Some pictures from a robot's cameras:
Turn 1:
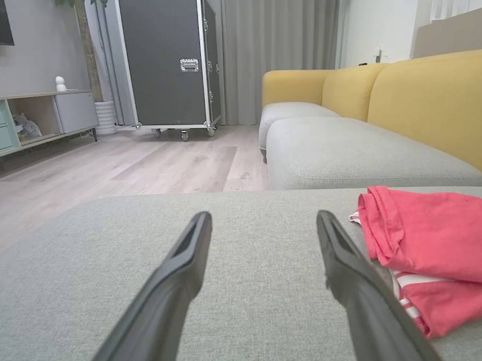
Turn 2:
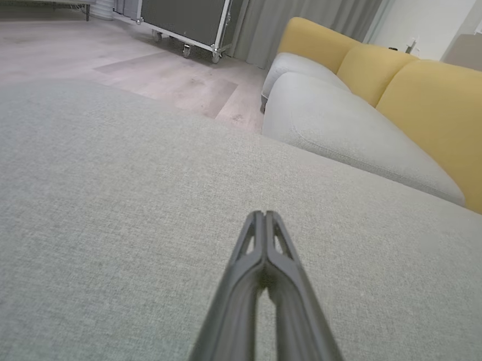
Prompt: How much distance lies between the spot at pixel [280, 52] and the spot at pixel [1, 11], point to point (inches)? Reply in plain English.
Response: The actual distance between the spot at pixel [280, 52] and the spot at pixel [1, 11] is close to 86.6 inches.

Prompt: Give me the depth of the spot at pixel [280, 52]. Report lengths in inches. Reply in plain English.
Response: The spot at pixel [280, 52] lies at roughly 106.0 inches from the camera.

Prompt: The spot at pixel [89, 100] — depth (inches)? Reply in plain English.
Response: The spot at pixel [89, 100] lies at roughly 14.5 inches from the camera.

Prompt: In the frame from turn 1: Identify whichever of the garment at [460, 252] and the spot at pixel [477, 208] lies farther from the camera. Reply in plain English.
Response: In terms of distance to the camera, between the garment at [460, 252] and the spot at pixel [477, 208] the larger belongs to the spot at pixel [477, 208].

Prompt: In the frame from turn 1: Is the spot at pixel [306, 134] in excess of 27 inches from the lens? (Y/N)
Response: Y

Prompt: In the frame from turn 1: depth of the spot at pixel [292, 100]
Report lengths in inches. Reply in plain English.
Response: The spot at pixel [292, 100] appears at a camera distance of 108.9 inches.

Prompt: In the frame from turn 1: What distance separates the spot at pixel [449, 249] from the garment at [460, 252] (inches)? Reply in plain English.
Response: Taking depth into account, the spot at pixel [449, 249] and the garment at [460, 252] are 0.4 inches apart.

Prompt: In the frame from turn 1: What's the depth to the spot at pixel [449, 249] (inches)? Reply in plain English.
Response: The z-distance from the camera to the spot at pixel [449, 249] is 8.9 inches.

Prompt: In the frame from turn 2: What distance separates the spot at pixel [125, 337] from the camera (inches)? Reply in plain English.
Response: The distance between the camera and the spot at pixel [125, 337] comes out to 5.6 inches.

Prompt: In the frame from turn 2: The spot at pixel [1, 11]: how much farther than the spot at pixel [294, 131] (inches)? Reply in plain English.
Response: The spot at pixel [1, 11] is more remote from the camera than the spot at pixel [294, 131] by 51.1 inches.

